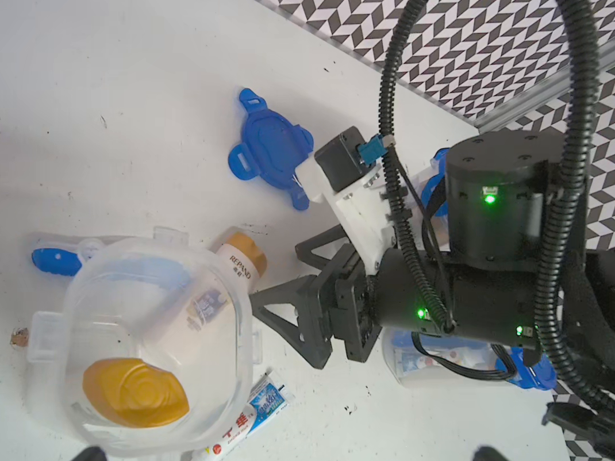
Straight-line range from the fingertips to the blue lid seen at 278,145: 355 millimetres.
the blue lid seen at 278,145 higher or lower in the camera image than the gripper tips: Higher.
